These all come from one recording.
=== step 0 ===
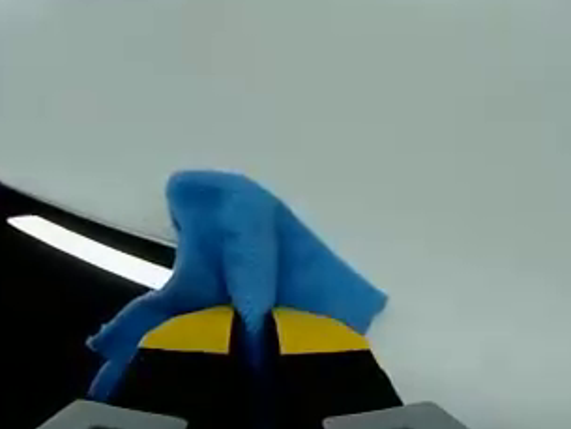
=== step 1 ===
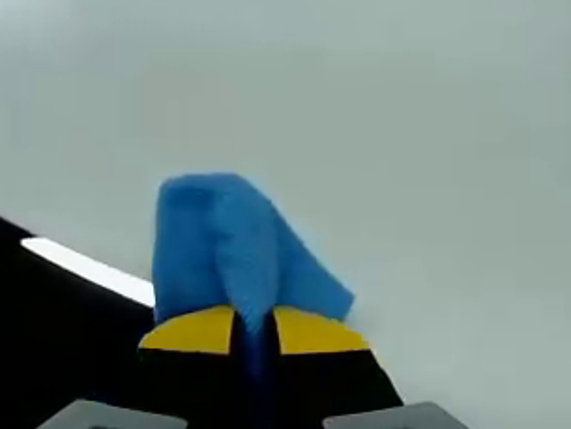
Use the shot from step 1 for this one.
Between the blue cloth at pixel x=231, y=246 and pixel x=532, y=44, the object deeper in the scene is pixel x=532, y=44.
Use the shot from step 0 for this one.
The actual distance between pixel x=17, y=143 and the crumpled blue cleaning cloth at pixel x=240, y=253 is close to 15.1 cm.
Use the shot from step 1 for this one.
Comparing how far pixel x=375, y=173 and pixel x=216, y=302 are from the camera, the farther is pixel x=375, y=173.
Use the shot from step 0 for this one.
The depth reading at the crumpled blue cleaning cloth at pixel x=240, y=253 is 12.2 cm.
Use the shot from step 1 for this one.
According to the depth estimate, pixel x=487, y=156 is 22.5 cm from the camera.
